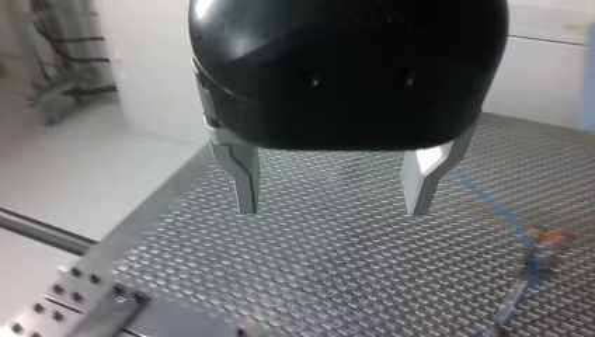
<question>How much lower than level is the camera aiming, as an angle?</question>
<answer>Around 36°.</answer>
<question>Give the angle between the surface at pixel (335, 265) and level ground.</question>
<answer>Around 0°.</answer>
